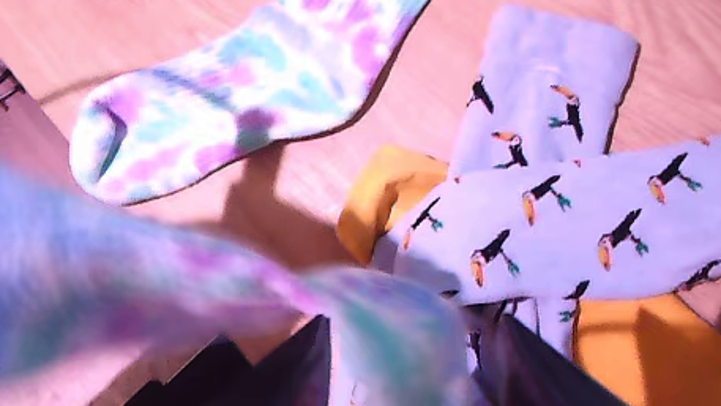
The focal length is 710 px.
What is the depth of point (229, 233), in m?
0.408
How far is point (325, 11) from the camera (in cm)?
41.1
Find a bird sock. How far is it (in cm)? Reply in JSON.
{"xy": [687, 214], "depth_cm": 33.4}
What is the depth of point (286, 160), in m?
0.410
